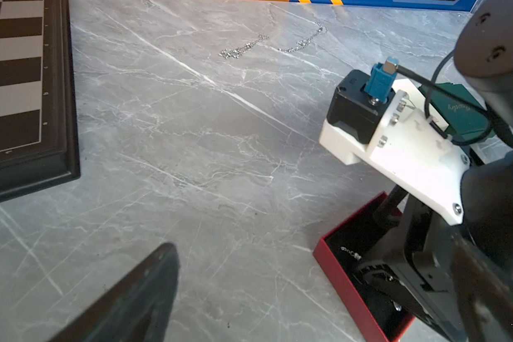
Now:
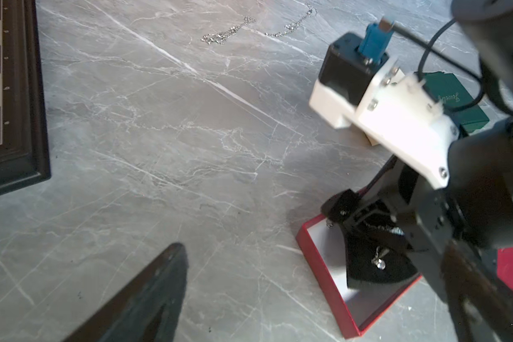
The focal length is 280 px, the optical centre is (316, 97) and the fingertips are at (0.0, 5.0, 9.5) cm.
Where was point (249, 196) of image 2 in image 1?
[265, 198]
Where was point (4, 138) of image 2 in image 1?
[42, 137]
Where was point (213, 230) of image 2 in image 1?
[231, 229]
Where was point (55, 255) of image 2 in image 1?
[83, 248]
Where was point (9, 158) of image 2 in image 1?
[47, 154]
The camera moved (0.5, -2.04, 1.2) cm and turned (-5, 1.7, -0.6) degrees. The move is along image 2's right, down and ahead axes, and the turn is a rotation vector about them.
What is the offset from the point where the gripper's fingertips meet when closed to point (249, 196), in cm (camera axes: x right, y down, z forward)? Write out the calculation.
In image 1: (265, 198)
Lens distortion: small
Without the rotation = (265, 198) rotated by (5, -1.7, 0.6) degrees = (257, 171)
Parallax in y = 171 - 196 = -25 px
Pixels from centre = 171 - 97 = 74 px
Depth = (focal length × move down - pixels from centre × move ahead) / parallax = (280 × (-2.04) - 74 × 1.2) / (-25) = (-571.2 - 88.8) / (-25) = -660 / (-25) = 26.4 cm
Right of the camera ≈ -6.3 cm
Down from the camera ≈ 8.7 cm
Offset = (right, down, depth) - fingertips = (-6.3, 8.7, 26.4) - (0.0, 5.0, 9.5) = (-6.3, 3.7, 16.9) cm
Between the fingers? no
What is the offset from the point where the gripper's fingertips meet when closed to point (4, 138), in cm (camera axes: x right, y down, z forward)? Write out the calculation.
In image 1: (42, 137)
Lens distortion: small
Without the rotation = (42, 137) rotated by (5, -1.7, 0.6) degrees = (27, 110)
Parallax in y = 110 - 138 = -28 px
Pixels from centre = 110 - 97 = 13 px
Depth = (focal length × move down - pixels from centre × move ahead) / parallax = (280 × (-2.04) - 13 × 1.2) / (-28) = (-571.2 - 15.6) / (-28) = -586.8 / (-28) = 21.0 cm
Right of the camera ≈ -23.5 cm
Down from the camera ≈ 2.9 cm
Offset = (right, down, depth) - fingertips = (-23.5, 2.9, 21.0) - (0.0, 5.0, 9.5) = (-23.5, -2.1, 11.5) cm
Between the fingers? no
